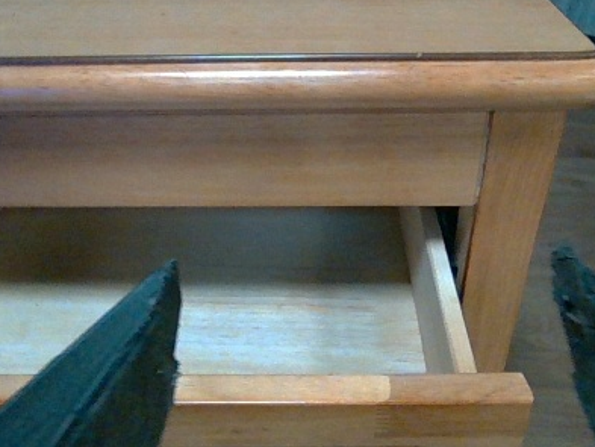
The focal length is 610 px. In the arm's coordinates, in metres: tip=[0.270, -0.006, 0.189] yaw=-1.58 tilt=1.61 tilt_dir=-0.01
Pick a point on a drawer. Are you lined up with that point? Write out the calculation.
Drawer: pixel (329, 382)
Where the gripper would land if lowered vertically: (357, 441)
Offset right in the picture: about -0.005 m
Offset up in the picture: about 0.088 m
Picture right, in the arm's axes = (cos(yaw), sin(yaw)) = (cos(-1.58), sin(-1.58)) = (-0.009, -1.000)
Picture up, in the arm's axes = (-sin(yaw), cos(yaw)) = (1.000, -0.009)
Move = offset right * picture right + offset up * picture up = -0.005 * (-0.009, -1.000) + 0.088 * (1.000, -0.009) = (0.088, 0.004) m
New position = tip + move = (0.270, -0.006) + (0.088, 0.004) = (0.358, -0.002) m
Distance to move = sqrt(0.088^2 + 0.004^2) = 0.088 m
Lined up (within 0.02 m)? 0.088 >= 0.02, so no
